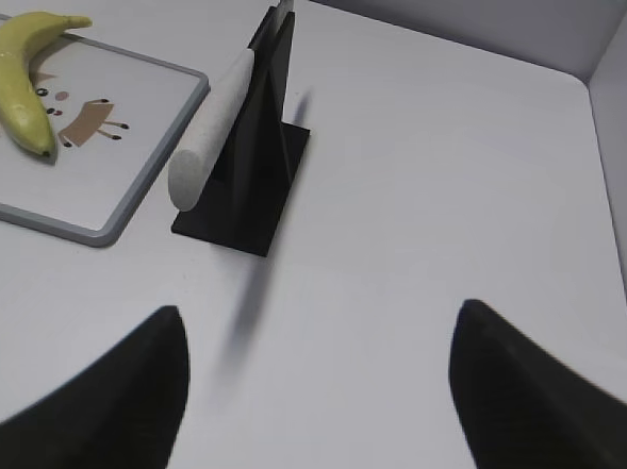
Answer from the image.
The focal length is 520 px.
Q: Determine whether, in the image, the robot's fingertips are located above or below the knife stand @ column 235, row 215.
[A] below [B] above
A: [A] below
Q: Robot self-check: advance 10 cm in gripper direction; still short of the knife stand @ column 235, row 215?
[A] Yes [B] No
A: [A] Yes
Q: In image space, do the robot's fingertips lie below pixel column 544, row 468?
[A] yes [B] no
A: [B] no
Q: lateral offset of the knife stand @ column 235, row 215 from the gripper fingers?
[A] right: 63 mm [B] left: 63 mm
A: [B] left: 63 mm
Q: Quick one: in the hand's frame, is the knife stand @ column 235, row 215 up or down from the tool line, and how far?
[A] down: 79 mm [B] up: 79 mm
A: [A] down: 79 mm
